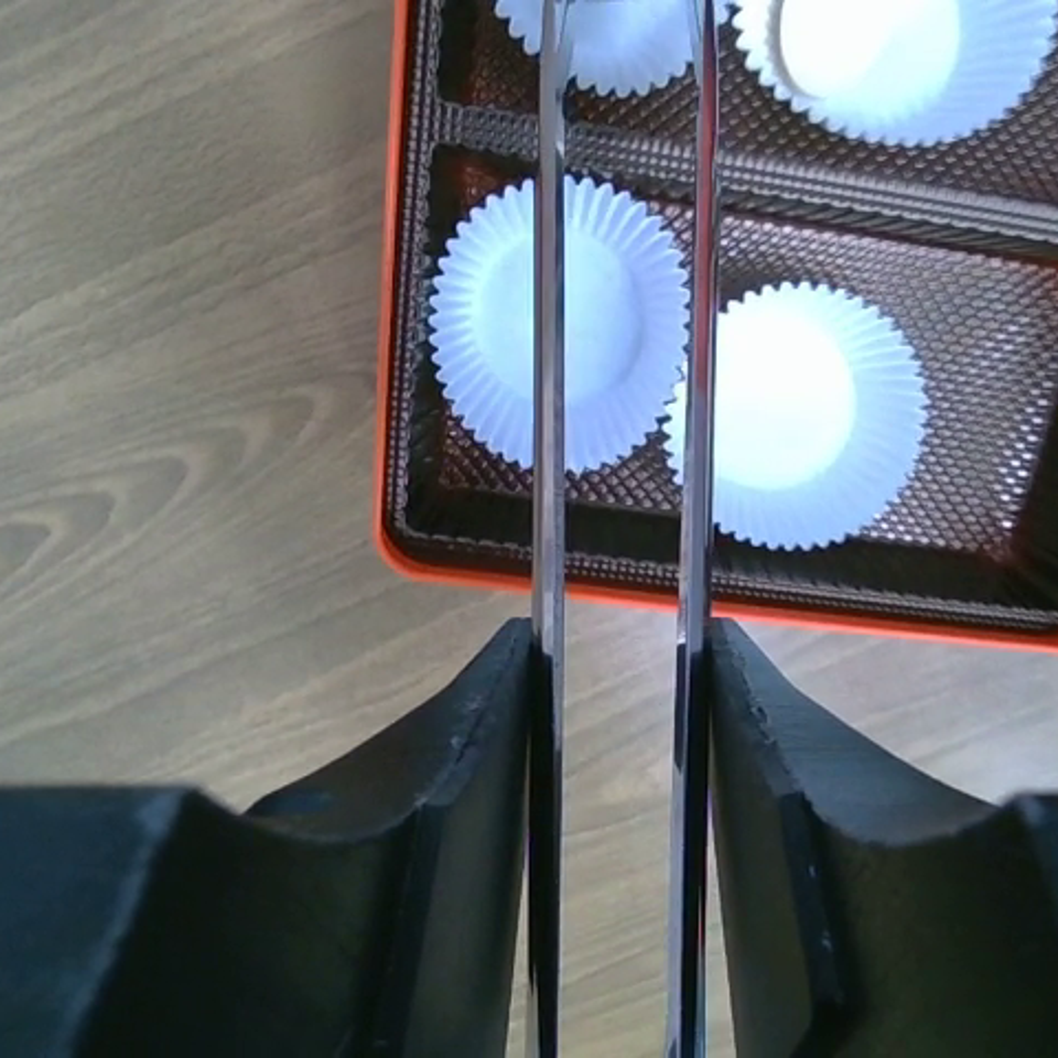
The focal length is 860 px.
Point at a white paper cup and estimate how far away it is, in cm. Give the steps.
Position in the image: (823, 406)
Edge pixels: (819, 287), (819, 545)
Apparent size = 545 - 287 = 258 px
Real size ≈ 6.9 cm
Depth = focal length × real size / apparent size = 860 × 6.9 / 258 = 23.0 cm
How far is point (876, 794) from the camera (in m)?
0.075
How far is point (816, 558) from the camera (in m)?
0.250
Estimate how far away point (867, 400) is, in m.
0.233
